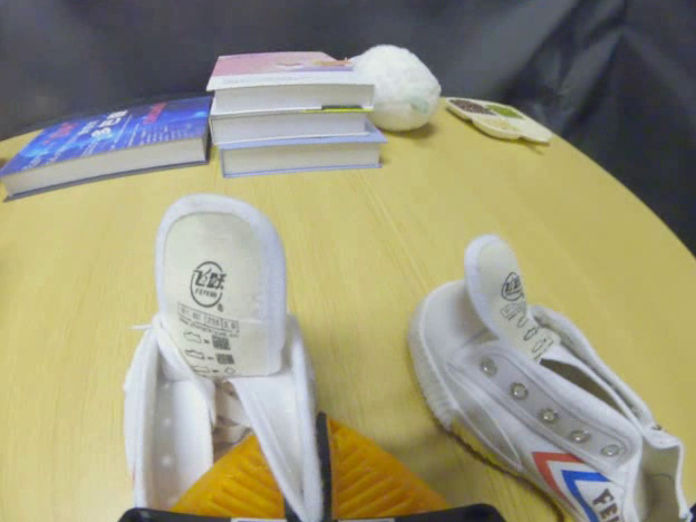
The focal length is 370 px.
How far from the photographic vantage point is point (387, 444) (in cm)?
16.6

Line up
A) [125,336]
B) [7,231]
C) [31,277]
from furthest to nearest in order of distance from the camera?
[7,231]
[31,277]
[125,336]

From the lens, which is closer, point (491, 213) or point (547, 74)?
point (491, 213)

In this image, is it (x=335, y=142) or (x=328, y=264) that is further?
(x=335, y=142)

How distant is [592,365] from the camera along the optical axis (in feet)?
0.485

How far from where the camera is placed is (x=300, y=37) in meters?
0.573

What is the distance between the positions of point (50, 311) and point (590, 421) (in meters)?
0.325

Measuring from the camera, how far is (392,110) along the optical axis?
406 millimetres

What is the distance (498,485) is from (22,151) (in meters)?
0.604

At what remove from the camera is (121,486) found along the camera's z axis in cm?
12.3

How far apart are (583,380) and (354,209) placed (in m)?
0.235

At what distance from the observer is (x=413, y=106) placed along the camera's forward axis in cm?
40.1

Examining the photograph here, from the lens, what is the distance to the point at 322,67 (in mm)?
376

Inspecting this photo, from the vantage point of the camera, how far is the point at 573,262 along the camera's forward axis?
0.298 m

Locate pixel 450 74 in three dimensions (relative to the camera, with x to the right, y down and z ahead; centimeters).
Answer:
(22.6, -45.5, 66.2)

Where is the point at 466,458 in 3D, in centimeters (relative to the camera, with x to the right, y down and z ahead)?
(6.7, 11.9, 16.2)

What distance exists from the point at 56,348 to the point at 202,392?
137 millimetres
